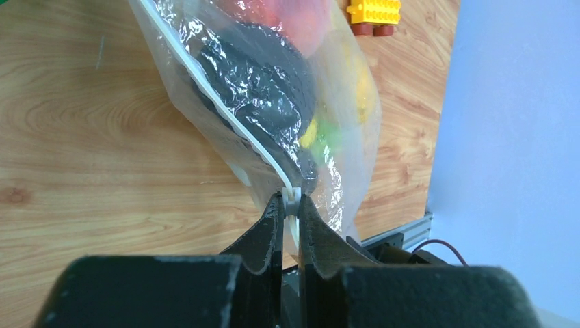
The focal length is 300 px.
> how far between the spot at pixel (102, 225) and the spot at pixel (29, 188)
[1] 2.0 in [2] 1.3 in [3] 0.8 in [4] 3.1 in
[1] 2.0 in
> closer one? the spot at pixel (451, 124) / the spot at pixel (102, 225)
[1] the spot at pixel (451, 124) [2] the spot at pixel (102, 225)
[2] the spot at pixel (102, 225)
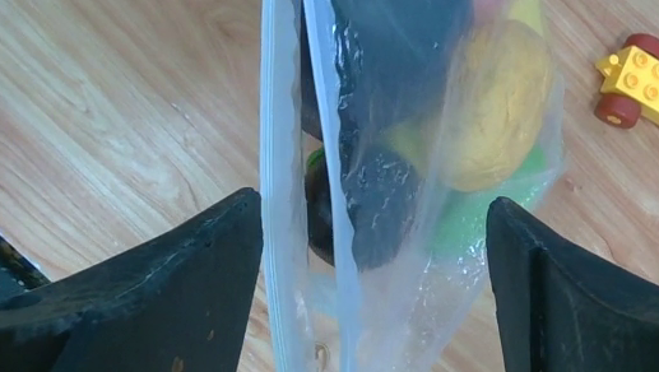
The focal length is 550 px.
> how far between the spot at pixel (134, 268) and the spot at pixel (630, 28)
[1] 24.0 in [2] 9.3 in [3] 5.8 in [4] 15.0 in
[4] 15.0 in
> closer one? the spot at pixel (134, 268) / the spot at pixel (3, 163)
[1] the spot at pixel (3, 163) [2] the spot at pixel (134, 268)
[2] the spot at pixel (134, 268)
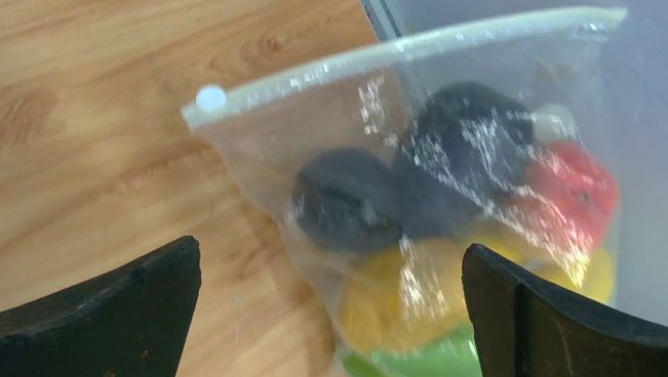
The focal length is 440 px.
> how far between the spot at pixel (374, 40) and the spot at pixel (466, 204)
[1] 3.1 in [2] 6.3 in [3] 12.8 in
[2] 6.3 in
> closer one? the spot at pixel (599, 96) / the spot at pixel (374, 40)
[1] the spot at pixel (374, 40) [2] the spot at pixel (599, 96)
[2] the spot at pixel (599, 96)
